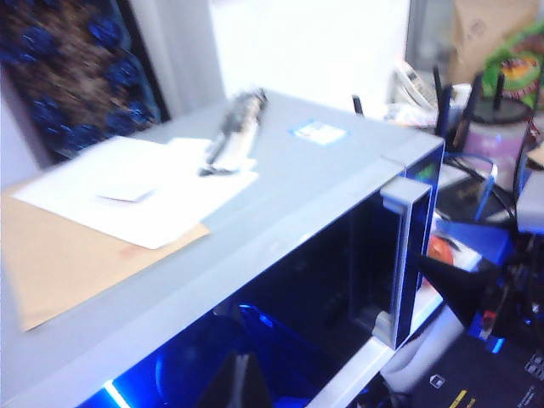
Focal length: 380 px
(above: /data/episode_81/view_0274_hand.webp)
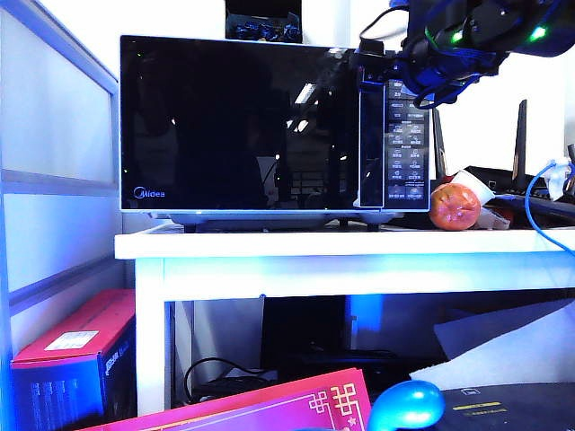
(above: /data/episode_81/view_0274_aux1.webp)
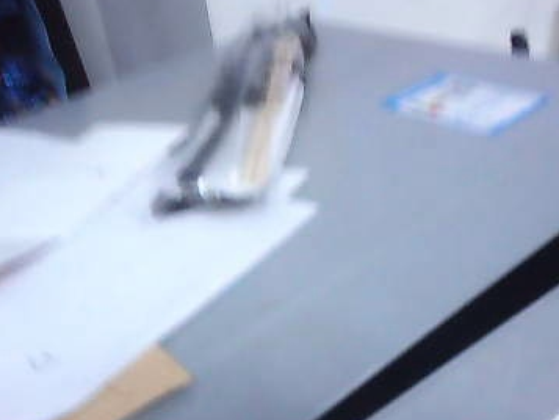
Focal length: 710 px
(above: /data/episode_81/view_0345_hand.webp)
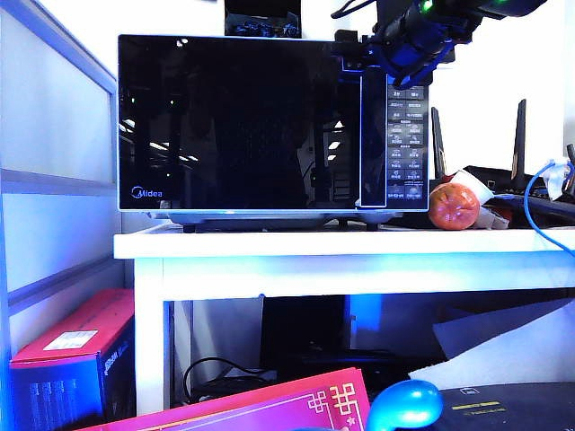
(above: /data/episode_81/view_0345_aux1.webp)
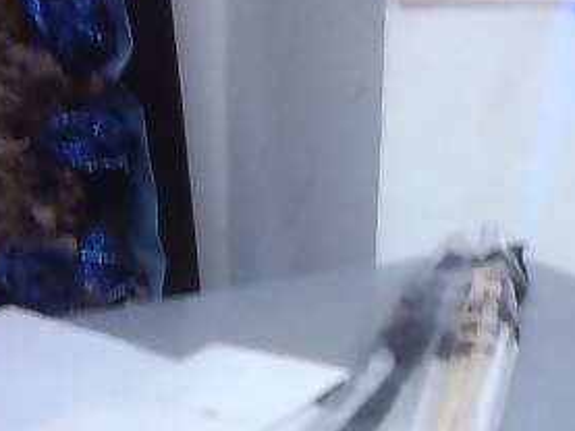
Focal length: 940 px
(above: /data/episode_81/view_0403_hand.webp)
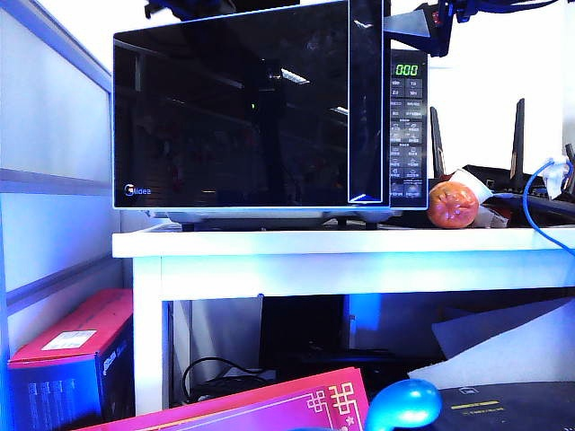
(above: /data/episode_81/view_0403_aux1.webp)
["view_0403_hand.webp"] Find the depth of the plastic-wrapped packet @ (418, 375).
Seen from the camera, the plastic-wrapped packet @ (418, 375) lies at a depth of 288mm.
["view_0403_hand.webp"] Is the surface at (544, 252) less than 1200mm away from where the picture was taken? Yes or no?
yes
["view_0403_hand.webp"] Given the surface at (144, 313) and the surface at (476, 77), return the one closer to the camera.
Between the surface at (144, 313) and the surface at (476, 77), the one more in the foreground is the surface at (144, 313).
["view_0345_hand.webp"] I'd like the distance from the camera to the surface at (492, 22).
Measured from the camera, the surface at (492, 22) is 879mm away.
